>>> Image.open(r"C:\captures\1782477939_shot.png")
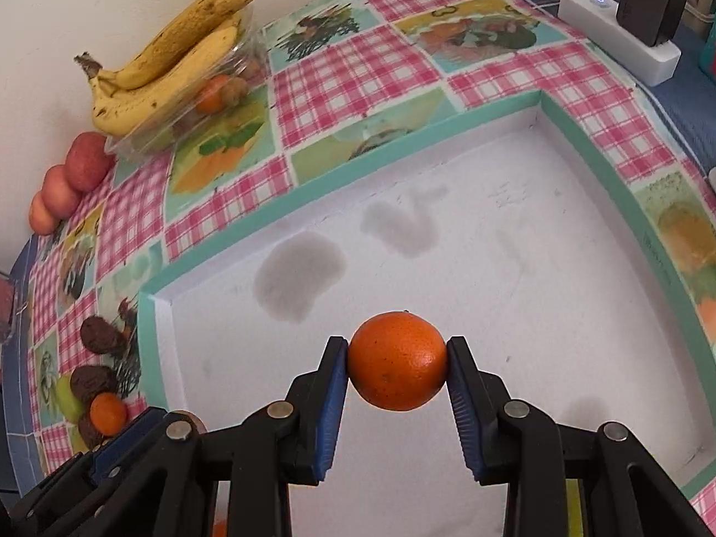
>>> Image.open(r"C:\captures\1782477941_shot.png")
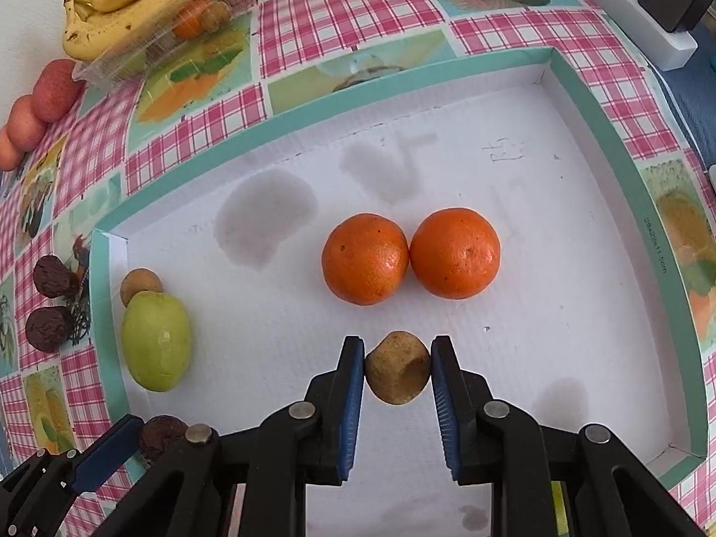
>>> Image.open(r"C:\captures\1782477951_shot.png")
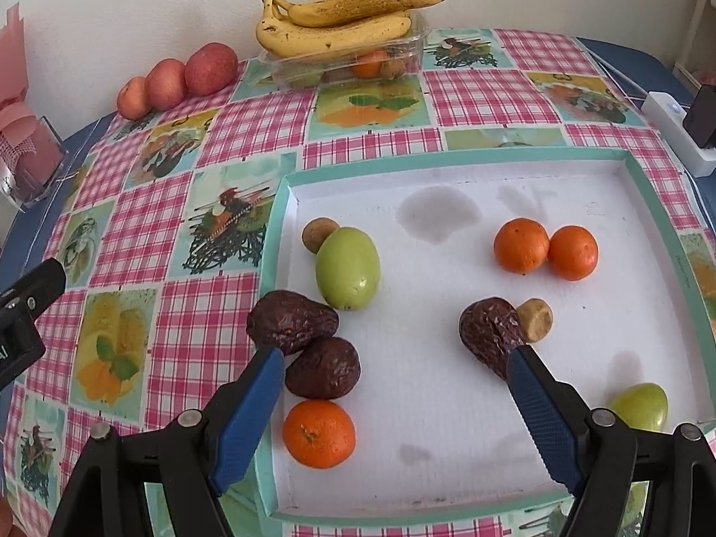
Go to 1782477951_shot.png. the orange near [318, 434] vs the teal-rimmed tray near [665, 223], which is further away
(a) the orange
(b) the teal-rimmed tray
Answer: (b)
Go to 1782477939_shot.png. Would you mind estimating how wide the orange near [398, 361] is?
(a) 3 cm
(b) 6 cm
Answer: (a)
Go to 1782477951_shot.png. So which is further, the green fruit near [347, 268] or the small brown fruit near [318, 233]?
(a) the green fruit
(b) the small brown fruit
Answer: (b)
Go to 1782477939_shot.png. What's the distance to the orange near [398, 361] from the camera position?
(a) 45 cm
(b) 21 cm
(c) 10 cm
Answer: (c)
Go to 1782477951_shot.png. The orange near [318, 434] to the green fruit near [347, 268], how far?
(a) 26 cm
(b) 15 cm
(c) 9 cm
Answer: (c)
